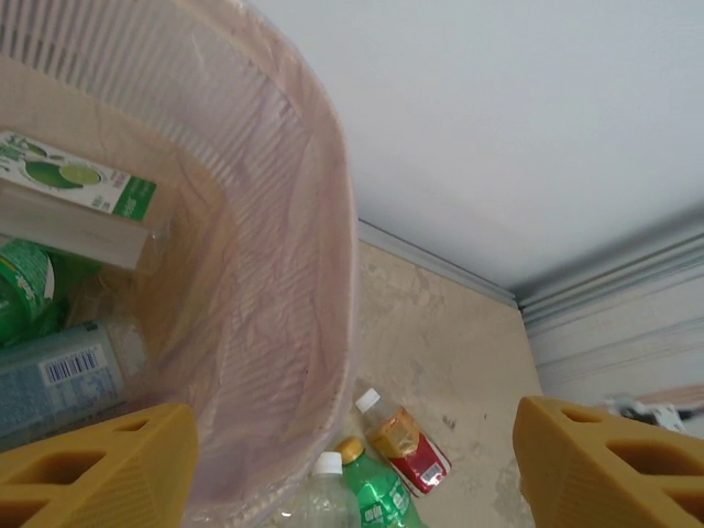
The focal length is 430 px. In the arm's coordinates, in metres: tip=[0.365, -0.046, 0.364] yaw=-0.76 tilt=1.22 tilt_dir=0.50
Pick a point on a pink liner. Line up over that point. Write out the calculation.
Pink liner: pixel (297, 275)
Where the gripper would land: below the picture
Gap right in the picture ≈ 0.028 m
Gap up in the picture ≈ 0.091 m
Picture right, in the arm's axes = (cos(yaw), sin(yaw)) = (cos(-0.76), sin(-0.76)) = (0.725, -0.689)
Picture up, in the arm's axes = (-sin(yaw), cos(yaw)) = (0.689, 0.725)
Move = gap right * picture right + gap up * picture up = 0.028 * (0.725, -0.689) + 0.091 * (0.689, 0.725) = (0.083, 0.047) m
Goal = tip + move = (0.365, -0.046) + (0.083, 0.047) = (0.448, 0.001) m
Length of the move = sqrt(0.083^2 + 0.047^2) = 0.095 m
Lined up to begin with (within 0.02 m)? 0.095 >= 0.02, so no
